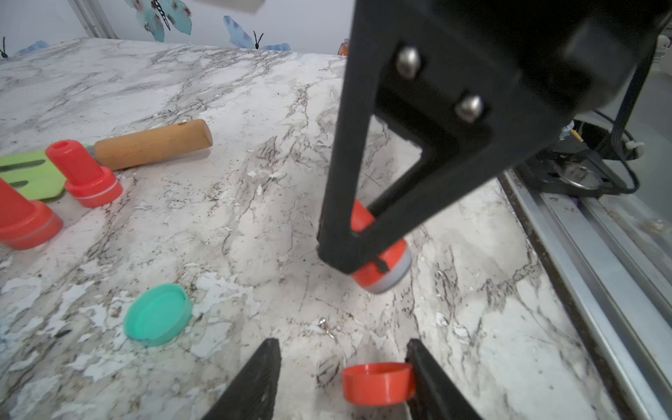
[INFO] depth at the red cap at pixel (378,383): 73 mm
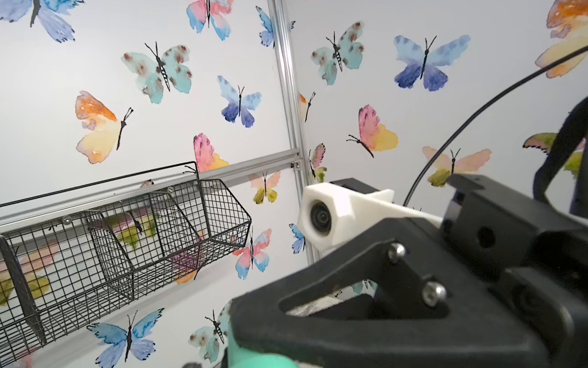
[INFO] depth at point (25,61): 412 mm
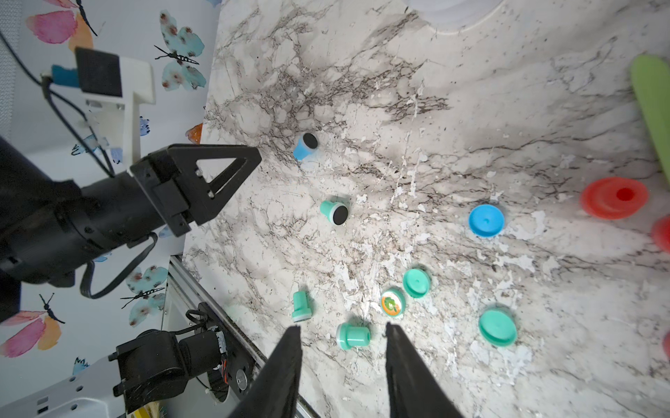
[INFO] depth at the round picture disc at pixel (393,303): 246 mm
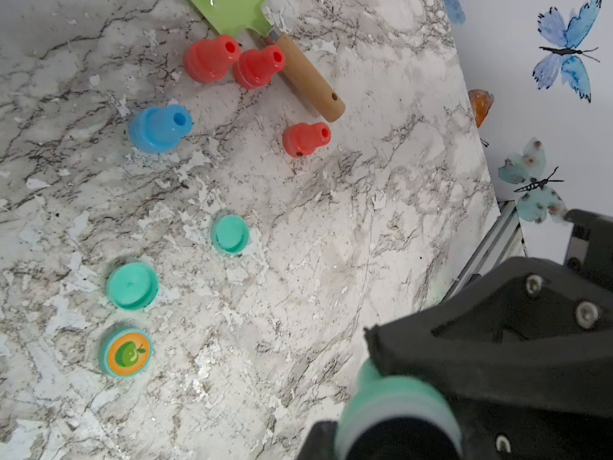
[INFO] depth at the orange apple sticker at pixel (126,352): 272 mm
